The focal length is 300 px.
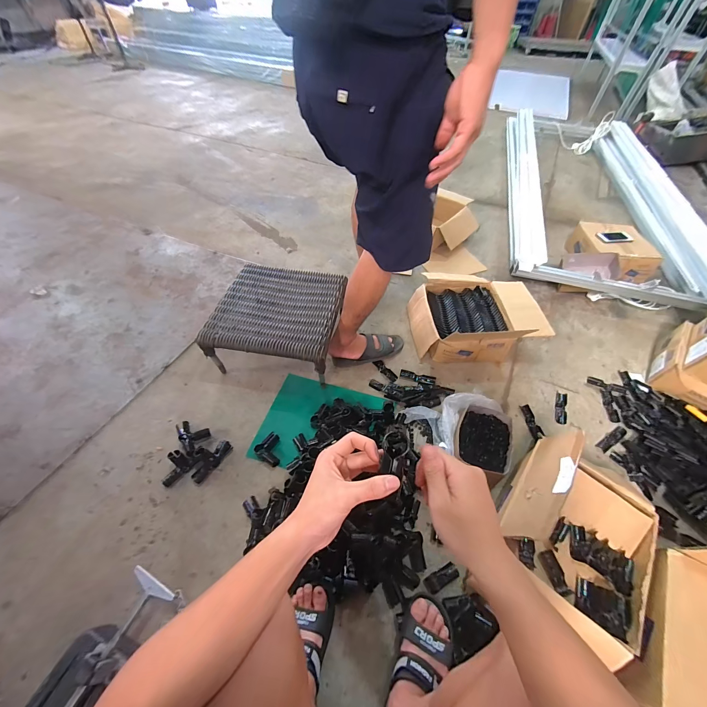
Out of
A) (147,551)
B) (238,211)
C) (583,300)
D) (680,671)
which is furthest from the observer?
(238,211)

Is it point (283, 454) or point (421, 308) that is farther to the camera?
point (421, 308)

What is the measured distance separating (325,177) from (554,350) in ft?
6.13

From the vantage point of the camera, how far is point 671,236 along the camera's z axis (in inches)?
57.03

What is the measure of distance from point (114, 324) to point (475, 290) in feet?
4.86

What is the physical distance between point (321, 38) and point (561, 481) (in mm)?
948

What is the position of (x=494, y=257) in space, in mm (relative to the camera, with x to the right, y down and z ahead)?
(739, -504, 1561)

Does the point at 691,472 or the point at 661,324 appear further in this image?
the point at 661,324

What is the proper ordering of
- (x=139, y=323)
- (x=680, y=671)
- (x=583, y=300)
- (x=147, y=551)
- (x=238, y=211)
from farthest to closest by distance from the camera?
(x=238, y=211) > (x=583, y=300) > (x=139, y=323) > (x=147, y=551) > (x=680, y=671)

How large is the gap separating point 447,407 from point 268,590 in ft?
2.43

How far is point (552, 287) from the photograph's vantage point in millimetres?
1387

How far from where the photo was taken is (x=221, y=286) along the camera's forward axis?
136.1cm

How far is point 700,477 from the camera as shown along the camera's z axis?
0.83m

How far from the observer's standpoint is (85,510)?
2.492ft

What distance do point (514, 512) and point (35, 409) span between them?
1420 millimetres

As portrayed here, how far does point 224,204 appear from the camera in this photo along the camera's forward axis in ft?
6.05

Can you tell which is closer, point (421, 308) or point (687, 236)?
point (421, 308)

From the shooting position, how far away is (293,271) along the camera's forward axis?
45.74 inches

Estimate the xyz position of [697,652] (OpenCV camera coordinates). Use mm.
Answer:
(625, 543, 541)

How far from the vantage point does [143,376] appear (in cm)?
106.7

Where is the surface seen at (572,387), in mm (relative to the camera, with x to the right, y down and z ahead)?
(801, 125, 1091)

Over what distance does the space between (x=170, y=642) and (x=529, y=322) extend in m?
1.20

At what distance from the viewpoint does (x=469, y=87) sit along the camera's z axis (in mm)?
440
